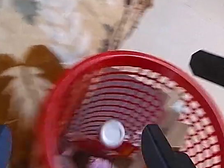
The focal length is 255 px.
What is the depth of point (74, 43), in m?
0.30
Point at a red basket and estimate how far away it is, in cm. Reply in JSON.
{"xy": [217, 118], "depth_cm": 26.0}
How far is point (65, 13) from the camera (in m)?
0.33
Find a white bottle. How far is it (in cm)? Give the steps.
Pixel: (113, 133)
Edges: (112, 119), (112, 148)
Span in pixels = 148 - 119 = 29 px
Physical span ≈ 3.4 cm
Distance = focal length · physical span / span in pixels = 255 · 3.4 / 29 = 29.9 cm
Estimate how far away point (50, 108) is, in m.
0.22
